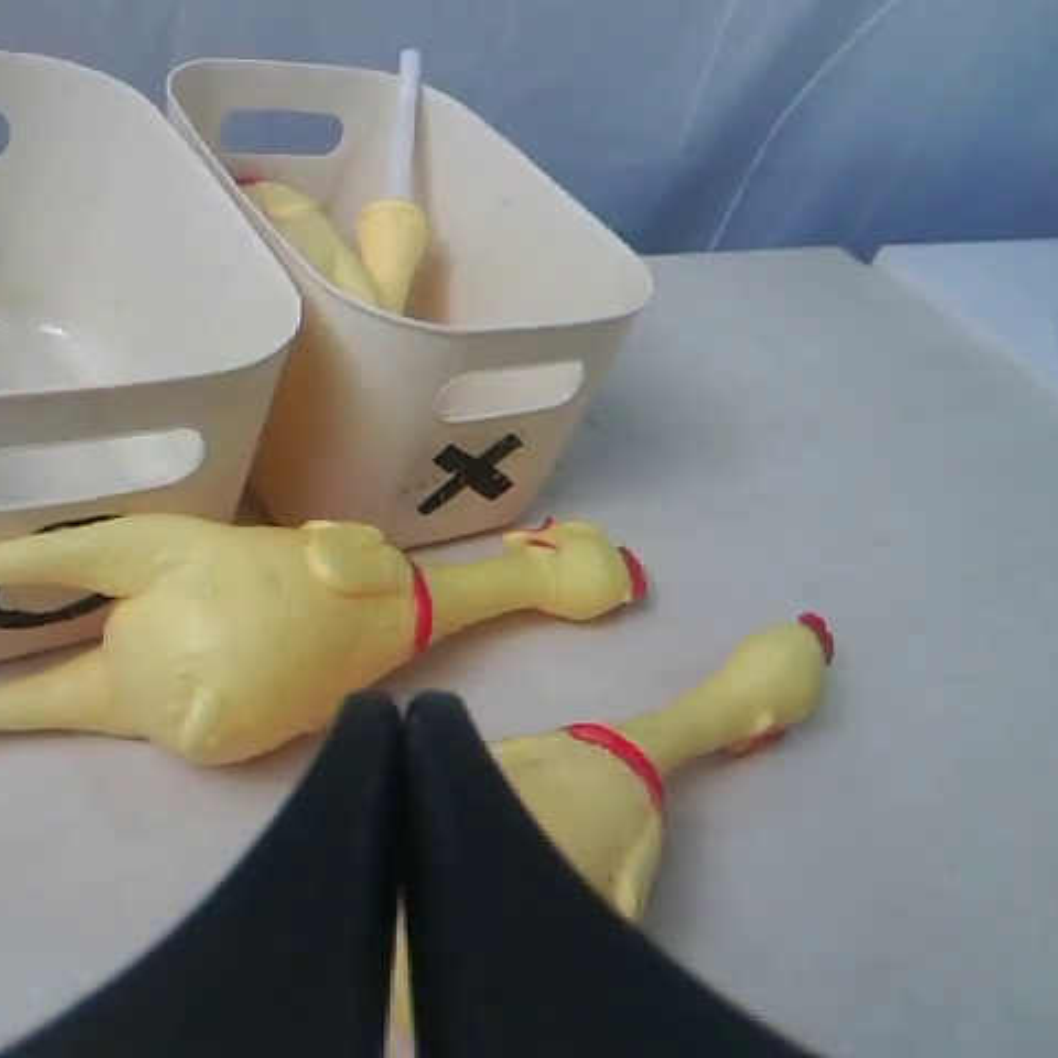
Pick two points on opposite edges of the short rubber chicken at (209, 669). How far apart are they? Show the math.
Actual size ~ 8.3 cm
Edges: (208, 763), (212, 523)
Size in the image = sqrt((212 - 208)**2 + (763 - 523)**2) = 240 px
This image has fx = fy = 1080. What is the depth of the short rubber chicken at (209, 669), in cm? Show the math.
Depth = focal length * actual size / size in the image = 1080 * 8.3 / 240 = 37.4 cm
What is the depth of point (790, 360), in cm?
79.7
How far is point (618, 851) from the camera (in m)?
0.367
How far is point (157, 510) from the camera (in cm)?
39.0
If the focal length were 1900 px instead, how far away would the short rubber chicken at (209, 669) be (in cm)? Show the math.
Depth = focal length * actual size / size in the image = 1900 * 8.3 / 240 = 65.7 cm
